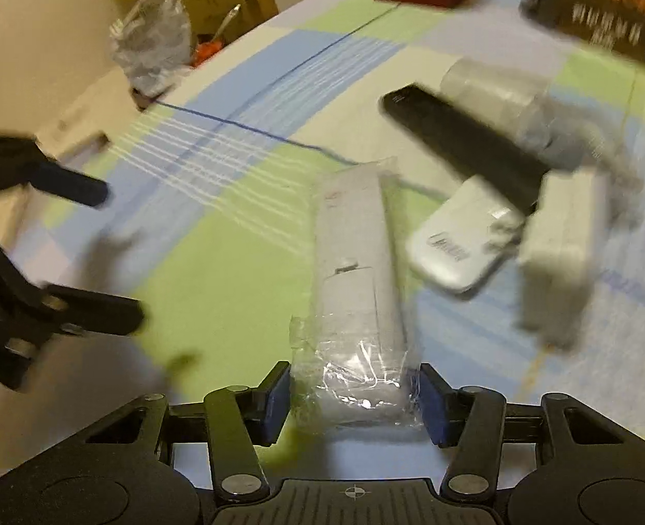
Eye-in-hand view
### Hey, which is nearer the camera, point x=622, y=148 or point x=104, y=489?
Point x=104, y=489

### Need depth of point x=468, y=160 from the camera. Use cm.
20.3cm

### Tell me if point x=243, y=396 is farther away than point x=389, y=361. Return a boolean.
False

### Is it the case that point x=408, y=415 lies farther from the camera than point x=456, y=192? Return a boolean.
False

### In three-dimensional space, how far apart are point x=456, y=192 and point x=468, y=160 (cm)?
2.3cm

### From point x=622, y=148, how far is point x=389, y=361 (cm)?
19.8cm

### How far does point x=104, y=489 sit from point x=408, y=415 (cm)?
9.7cm

